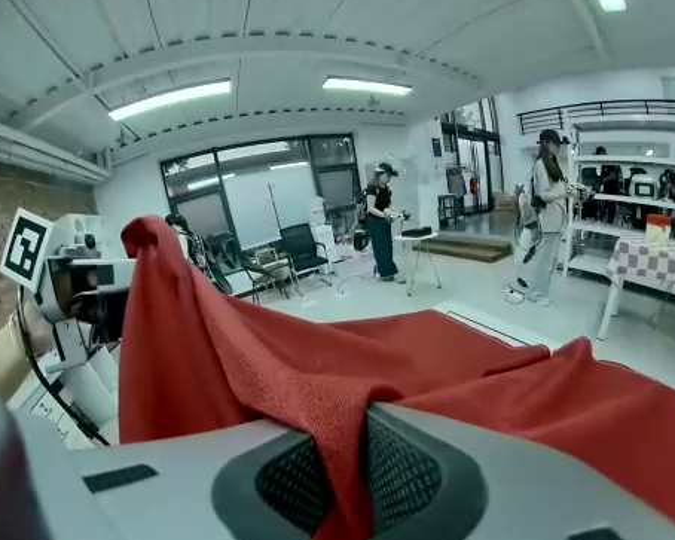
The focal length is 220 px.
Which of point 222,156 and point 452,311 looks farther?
point 222,156

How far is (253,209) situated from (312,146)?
1574 mm

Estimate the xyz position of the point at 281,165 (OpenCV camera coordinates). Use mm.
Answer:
(-996, -1842, 3833)

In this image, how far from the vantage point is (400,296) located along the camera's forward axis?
2.416 metres

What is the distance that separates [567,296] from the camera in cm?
155.0

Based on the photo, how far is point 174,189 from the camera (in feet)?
10.513

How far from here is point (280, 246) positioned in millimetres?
3925

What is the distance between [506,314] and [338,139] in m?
4.112

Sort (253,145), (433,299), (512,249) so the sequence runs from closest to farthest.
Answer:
(433,299)
(512,249)
(253,145)

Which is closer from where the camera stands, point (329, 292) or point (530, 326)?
point (530, 326)

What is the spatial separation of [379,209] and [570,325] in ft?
7.119

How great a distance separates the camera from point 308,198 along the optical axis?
4090mm

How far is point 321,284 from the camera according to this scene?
333.5 centimetres

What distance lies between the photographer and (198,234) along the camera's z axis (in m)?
3.463

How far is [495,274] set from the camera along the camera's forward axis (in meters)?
2.415

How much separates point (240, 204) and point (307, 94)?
1.998m

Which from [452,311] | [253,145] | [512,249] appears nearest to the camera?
[452,311]

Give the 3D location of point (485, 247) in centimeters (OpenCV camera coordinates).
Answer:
(230.6, -40.0, 310.2)

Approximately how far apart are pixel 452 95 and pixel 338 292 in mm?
3686

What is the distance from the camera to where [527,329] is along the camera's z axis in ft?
4.451

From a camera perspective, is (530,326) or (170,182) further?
(170,182)

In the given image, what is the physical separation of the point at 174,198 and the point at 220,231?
0.932 meters

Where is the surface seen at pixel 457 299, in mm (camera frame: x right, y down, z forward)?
(1213, 286, 2071)
